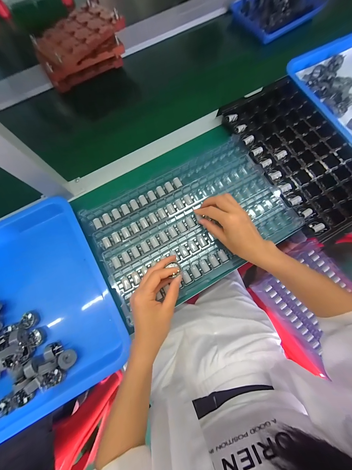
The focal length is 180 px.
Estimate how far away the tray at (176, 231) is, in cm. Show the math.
Opposite edges: (102, 271), (274, 185)
Real size ≈ 38.1 cm
Size in pixels = √((274 - 102)² + (271 - 185)²) = 192 px
Depth = focal length × real size / size in pixels = 180 × 38.1 / 192 = 35.7 cm
